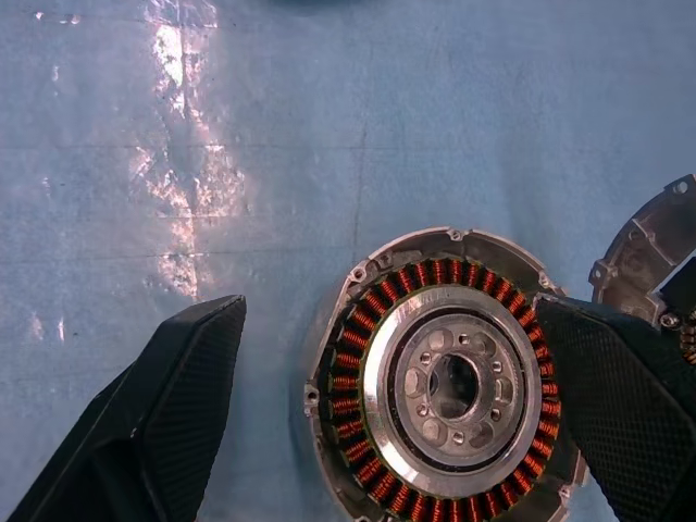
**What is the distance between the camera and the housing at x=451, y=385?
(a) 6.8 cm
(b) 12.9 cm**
(b) 12.9 cm

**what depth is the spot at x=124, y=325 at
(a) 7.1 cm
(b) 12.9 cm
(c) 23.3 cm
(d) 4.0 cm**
(b) 12.9 cm

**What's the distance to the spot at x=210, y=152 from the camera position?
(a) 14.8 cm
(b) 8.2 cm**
(a) 14.8 cm

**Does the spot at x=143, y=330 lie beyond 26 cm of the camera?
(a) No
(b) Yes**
(a) No

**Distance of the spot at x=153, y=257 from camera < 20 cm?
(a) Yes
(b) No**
(a) Yes

